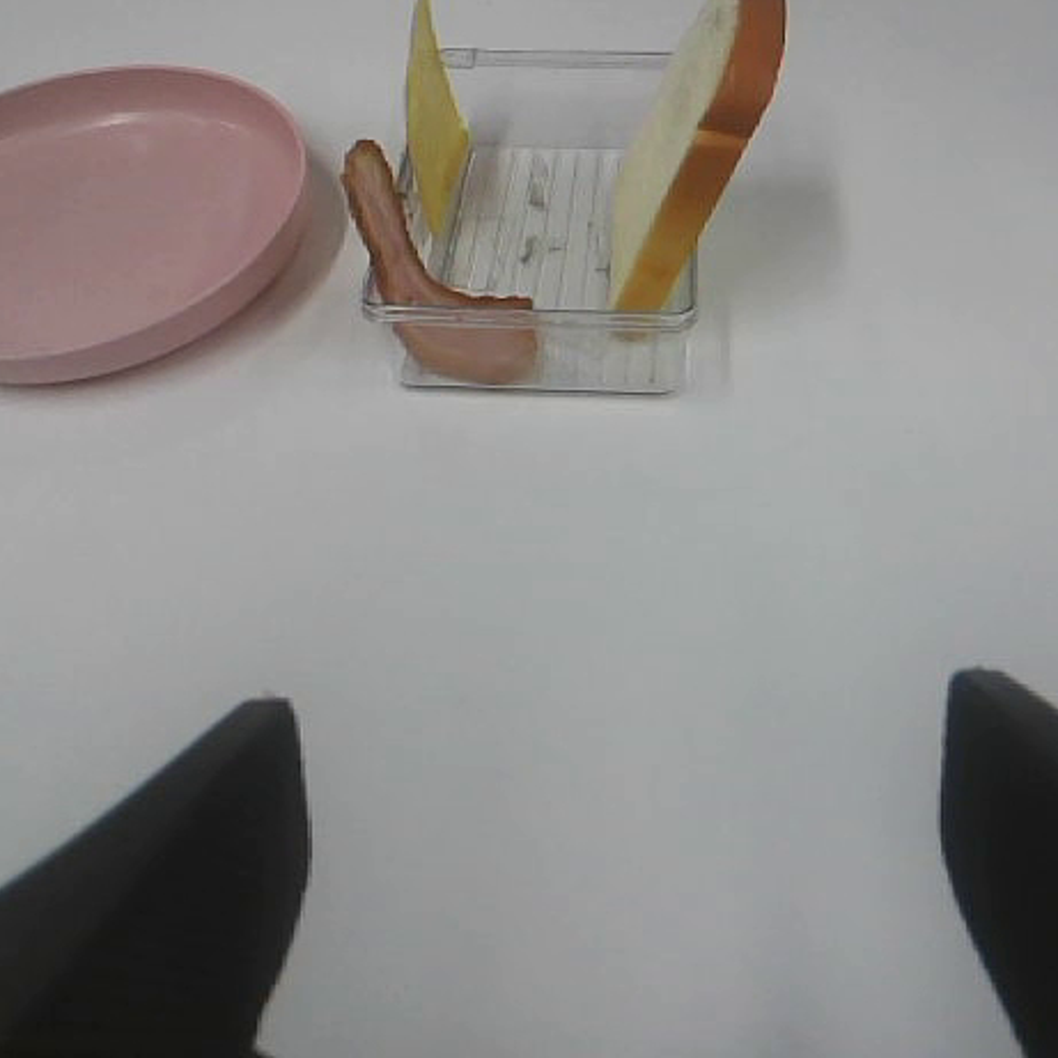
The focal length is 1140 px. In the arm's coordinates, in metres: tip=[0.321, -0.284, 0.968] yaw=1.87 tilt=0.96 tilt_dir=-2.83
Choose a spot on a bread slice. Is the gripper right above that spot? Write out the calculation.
Bread slice: pixel (721, 76)
Spot straight below the gripper: below the picture
Error right in the picture ≈ 0.044 m
Error up in the picture ≈ 0.305 m
Picture right, in the arm's axes = (cos(yaw), sin(yaw)) = (cos(1.87), sin(1.87)) = (-0.295, 0.956)
Picture up, in the arm's axes = (-sin(yaw), cos(yaw)) = (-0.956, -0.295)
Move = error right × picture right + error up × picture up = 0.044 × (-0.295, 0.956) + 0.305 × (-0.956, -0.295) = (-0.305, -0.048) m
Goal = tip + move = (0.321, -0.284) + (-0.305, -0.048) = (0.016, -0.332) m
Length of the move = √((-0.305)² + (-0.048)²) = 0.309 m
Lined up (within 0.02 m)? 0.309 ≥ 0.02, so no
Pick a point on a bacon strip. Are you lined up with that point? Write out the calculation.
Bacon strip: pixel (492, 356)
Spot straight below the gripper: below the picture
Error right in the picture ≈ -0.044 m
Error up in the picture ≈ 0.256 m
Picture right, in the arm's axes = (cos(yaw), sin(yaw)) = (cos(1.87), sin(1.87)) = (-0.295, 0.956)
Picture up, in the arm's axes = (-sin(yaw), cos(yaw)) = (-0.956, -0.295)
Move = error right × picture right + error up × picture up = -0.044 × (-0.295, 0.956) + 0.256 × (-0.956, -0.295) = (-0.232, -0.118) m
Goal = tip + move = (0.321, -0.284) + (-0.232, -0.118) = (0.089, -0.402) m
Length of the move = √((-0.232)² + (-0.118)²) = 0.260 m
Lined up (within 0.02 m)? 0.260 ≥ 0.02, so no
